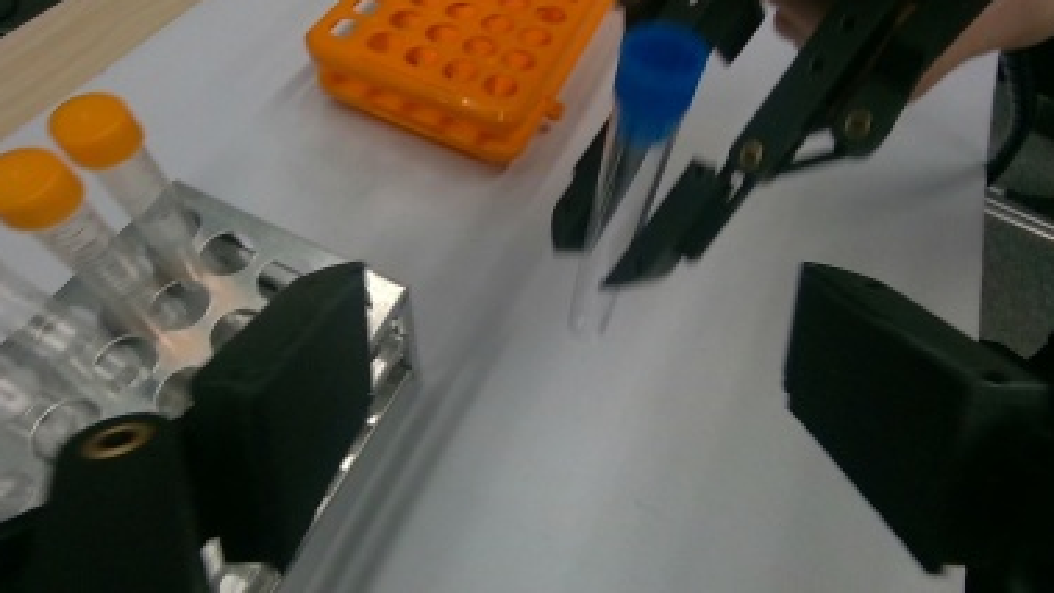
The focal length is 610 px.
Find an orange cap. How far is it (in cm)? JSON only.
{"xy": [29, 187], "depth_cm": 15.4}
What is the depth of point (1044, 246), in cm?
124.5
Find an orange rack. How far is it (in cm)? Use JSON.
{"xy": [449, 43], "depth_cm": 32.6}
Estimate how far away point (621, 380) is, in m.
0.28
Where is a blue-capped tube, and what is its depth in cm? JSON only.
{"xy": [663, 51], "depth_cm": 10.8}
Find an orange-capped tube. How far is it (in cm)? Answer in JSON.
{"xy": [98, 132], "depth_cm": 16.7}
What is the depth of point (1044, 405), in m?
0.06
